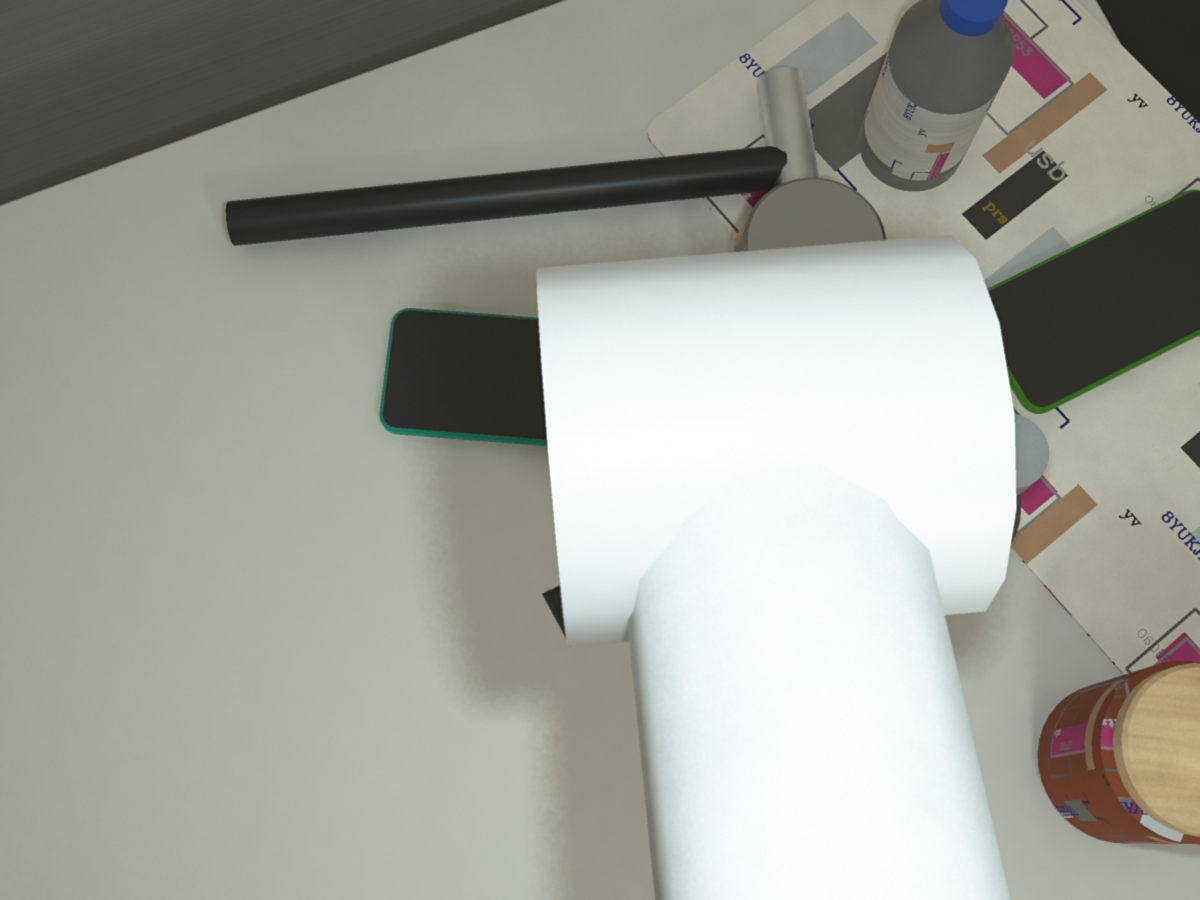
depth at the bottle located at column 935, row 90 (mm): 722
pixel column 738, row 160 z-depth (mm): 804
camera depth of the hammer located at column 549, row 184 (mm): 801
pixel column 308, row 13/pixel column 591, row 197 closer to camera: pixel column 591, row 197
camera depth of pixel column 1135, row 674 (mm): 653
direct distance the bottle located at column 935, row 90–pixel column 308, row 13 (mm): 494
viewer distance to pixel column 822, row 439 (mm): 325
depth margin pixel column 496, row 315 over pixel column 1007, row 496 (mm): 474
